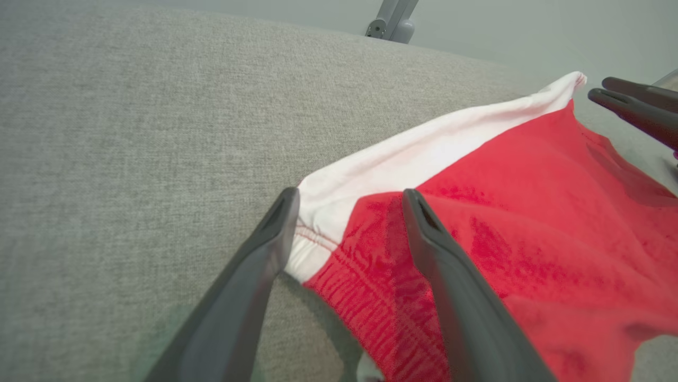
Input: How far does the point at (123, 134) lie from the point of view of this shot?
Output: 4.4 in or so.
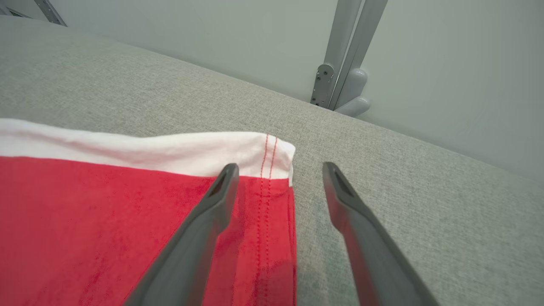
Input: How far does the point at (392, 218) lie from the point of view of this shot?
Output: 5.3 in or so.
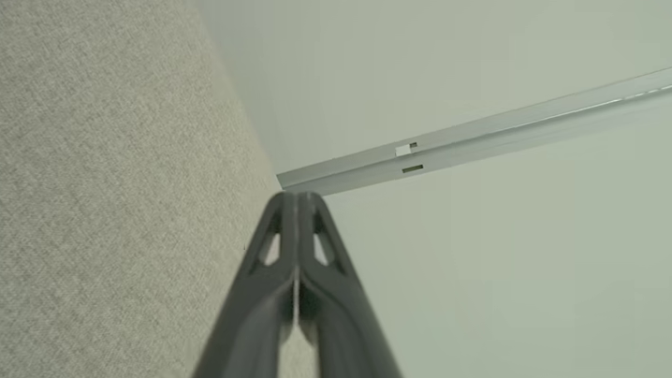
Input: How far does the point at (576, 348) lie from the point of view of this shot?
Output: 38.7 in or so.
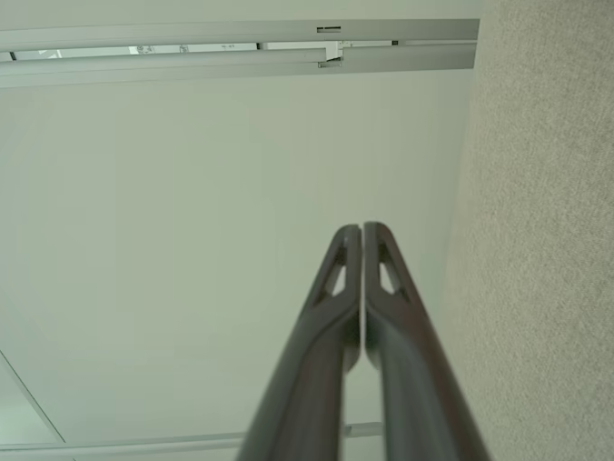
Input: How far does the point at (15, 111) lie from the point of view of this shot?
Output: 28.5 in or so.
